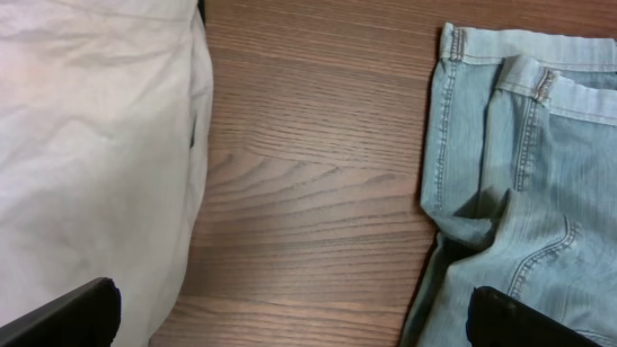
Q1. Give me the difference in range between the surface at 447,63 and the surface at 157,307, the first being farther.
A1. 8.8 cm

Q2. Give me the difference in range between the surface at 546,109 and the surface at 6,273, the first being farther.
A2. 13.2 cm

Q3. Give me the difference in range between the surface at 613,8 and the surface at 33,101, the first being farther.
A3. 13.8 cm

